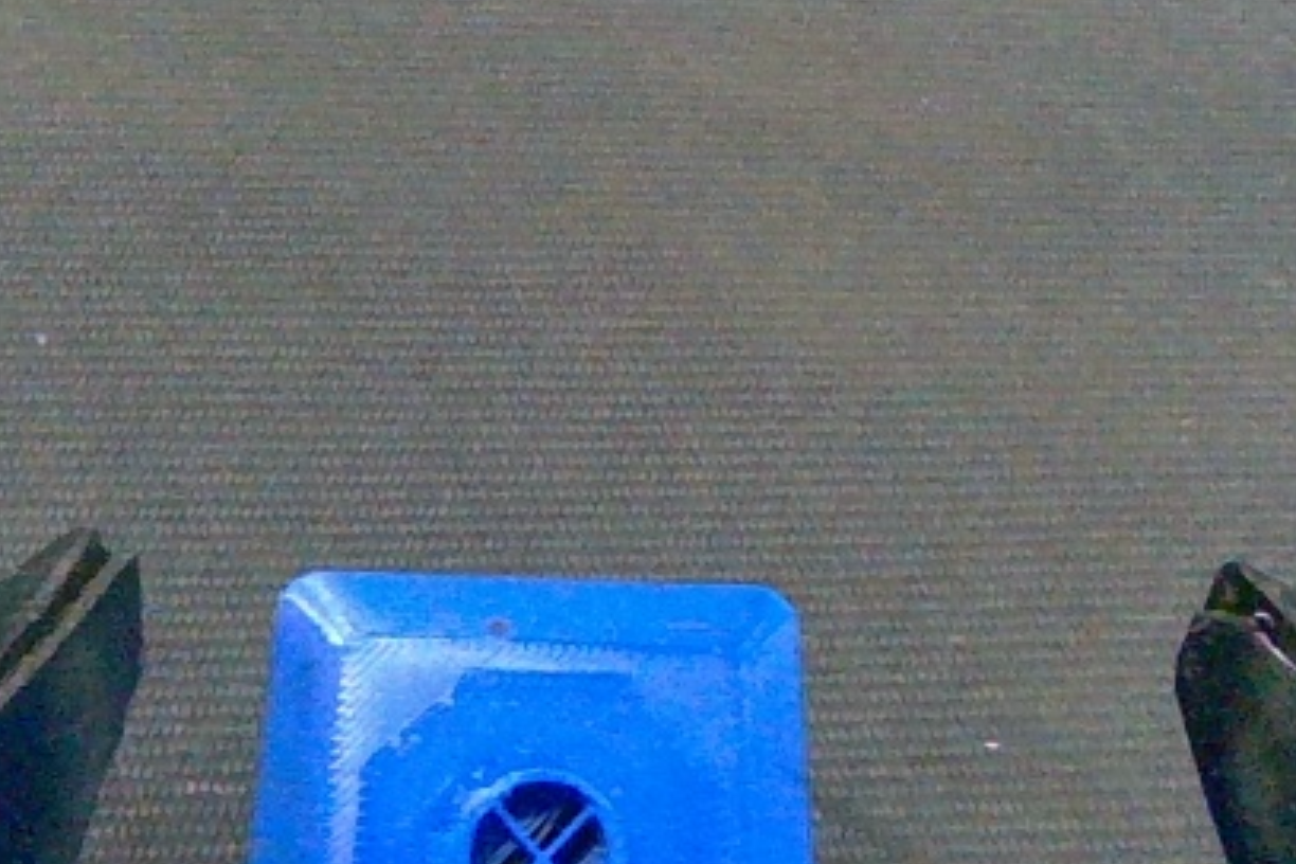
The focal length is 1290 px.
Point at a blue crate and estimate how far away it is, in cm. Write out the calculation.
Pixel: (535, 783)
Edges: (262, 781), (805, 781)
Span in pixels = 805 - 262 = 543 px
Physical span: about 4.4 cm
Distance from the camera = focal length * physical span / span in pixels = 1290 * 4.4 / 543 = 10.5 cm
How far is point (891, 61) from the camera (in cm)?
22.5
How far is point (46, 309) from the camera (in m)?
0.190
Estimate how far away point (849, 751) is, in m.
0.167
